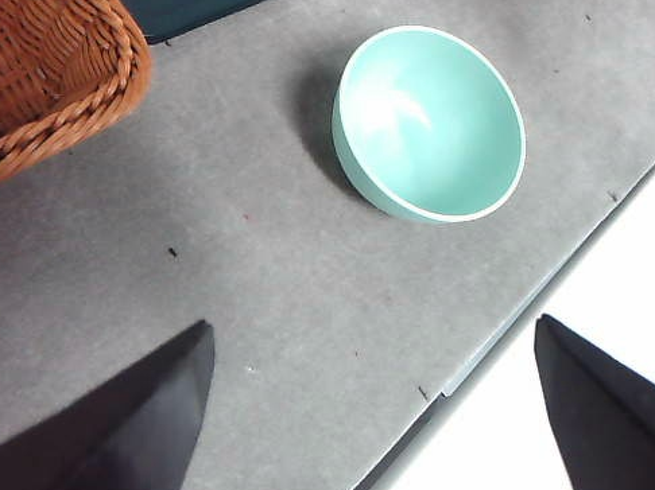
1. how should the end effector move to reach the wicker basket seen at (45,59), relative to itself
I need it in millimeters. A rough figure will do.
166 millimeters left, then 24 millimeters up, then 204 millimeters forward
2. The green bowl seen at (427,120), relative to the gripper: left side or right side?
right
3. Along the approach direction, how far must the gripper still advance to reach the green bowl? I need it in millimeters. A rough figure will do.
296 millimeters
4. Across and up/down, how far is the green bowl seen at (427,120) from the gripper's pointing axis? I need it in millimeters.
33 millimeters right, then 30 millimeters down
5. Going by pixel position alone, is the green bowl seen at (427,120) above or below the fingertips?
above
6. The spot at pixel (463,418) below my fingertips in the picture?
yes
